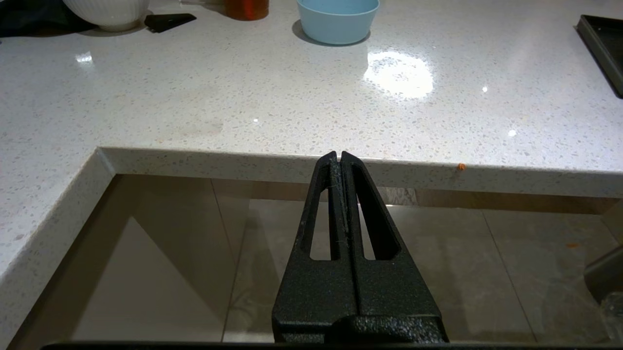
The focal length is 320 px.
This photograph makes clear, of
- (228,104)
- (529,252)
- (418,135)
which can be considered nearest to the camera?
(418,135)

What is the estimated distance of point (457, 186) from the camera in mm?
294

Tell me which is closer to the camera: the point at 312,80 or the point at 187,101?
the point at 187,101

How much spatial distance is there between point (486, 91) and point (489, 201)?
46.66 inches

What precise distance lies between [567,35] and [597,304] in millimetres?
1055

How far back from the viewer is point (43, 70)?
0.36 metres

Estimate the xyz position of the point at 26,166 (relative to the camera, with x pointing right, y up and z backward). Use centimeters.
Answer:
(-23.7, 1.1, -26.0)

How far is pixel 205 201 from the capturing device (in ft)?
2.12

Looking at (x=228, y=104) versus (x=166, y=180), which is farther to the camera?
(x=166, y=180)

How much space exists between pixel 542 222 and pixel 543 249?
144mm

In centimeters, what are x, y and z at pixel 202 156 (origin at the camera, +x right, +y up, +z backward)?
(-9.6, 2.0, -27.9)

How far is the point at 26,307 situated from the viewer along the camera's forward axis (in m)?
0.22

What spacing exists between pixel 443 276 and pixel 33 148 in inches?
46.13

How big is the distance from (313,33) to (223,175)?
25.0 cm

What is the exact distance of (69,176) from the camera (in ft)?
0.83

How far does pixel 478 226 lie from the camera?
128.9 cm

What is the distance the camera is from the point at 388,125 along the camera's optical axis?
0.31 metres

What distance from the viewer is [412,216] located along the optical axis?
4.281 ft

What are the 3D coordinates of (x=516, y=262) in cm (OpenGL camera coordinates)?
(76.6, -31.5, -118.1)

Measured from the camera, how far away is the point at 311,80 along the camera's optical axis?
36.4cm

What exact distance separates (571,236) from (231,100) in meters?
1.51

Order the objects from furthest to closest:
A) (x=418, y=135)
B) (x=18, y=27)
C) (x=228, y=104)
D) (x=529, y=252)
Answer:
(x=529, y=252)
(x=18, y=27)
(x=228, y=104)
(x=418, y=135)

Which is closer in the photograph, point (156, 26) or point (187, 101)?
point (187, 101)
